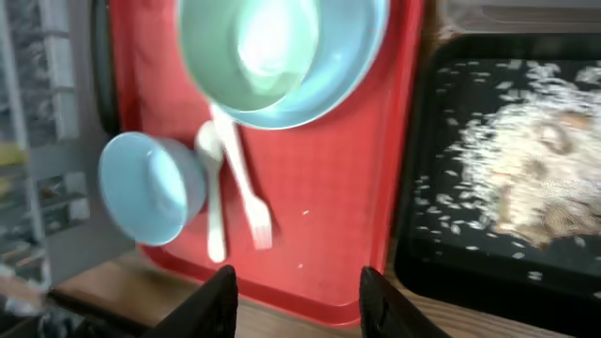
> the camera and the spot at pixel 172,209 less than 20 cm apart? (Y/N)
N
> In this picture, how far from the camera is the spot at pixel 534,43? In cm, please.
The camera is 19.3 cm from the spot at pixel 534,43.
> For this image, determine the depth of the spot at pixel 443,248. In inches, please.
Roughly 10.0 in from the viewpoint.
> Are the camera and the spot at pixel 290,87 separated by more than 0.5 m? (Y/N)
N
